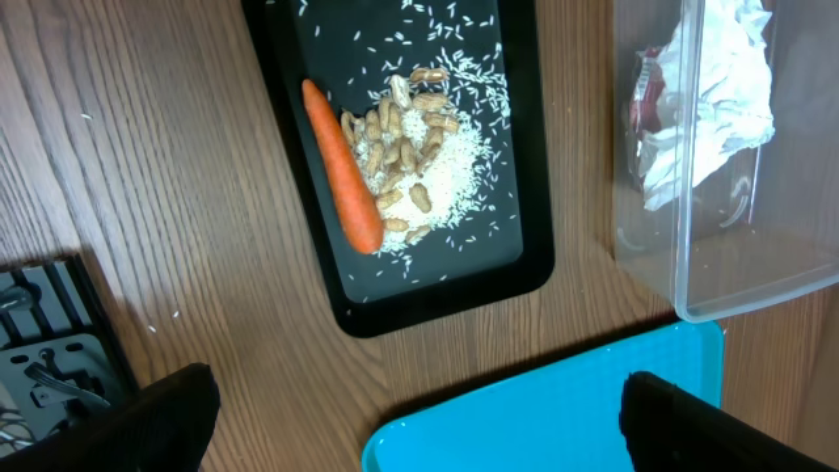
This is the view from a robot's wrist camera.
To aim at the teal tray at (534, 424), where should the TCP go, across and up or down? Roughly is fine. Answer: 12 centimeters to the right; 32 centimeters down.
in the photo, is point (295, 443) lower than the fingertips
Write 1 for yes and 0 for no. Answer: 1.
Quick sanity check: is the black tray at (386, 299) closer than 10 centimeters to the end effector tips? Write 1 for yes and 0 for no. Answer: 0
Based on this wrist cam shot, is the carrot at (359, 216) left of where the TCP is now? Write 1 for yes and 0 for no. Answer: 1
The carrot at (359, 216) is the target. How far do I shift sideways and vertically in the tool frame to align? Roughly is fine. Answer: 5 centimeters to the left; 6 centimeters down.
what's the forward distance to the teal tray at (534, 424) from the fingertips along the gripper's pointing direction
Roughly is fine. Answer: 26 centimeters.
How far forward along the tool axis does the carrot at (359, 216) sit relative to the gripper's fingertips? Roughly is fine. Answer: 23 centimeters.
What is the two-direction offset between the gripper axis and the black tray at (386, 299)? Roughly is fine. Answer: 3 centimeters to the left; 14 centimeters down.
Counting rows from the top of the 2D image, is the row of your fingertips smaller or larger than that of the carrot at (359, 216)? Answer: Larger.
